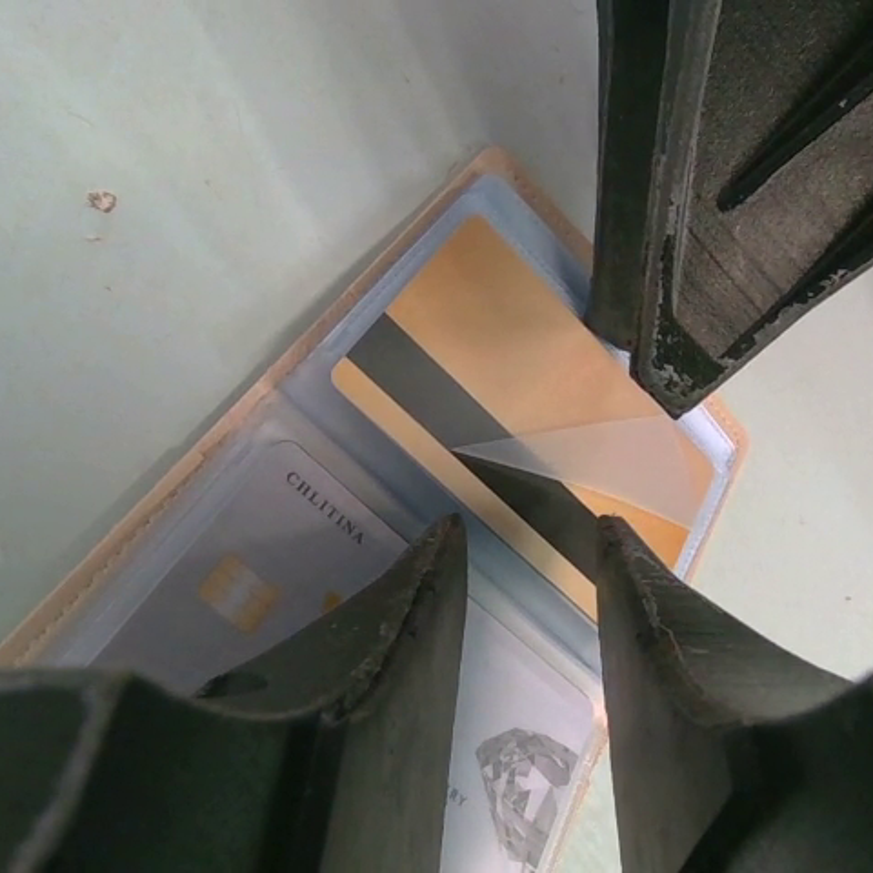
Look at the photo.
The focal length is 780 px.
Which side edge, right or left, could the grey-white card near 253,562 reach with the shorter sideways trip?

left

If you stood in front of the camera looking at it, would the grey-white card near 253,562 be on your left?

no

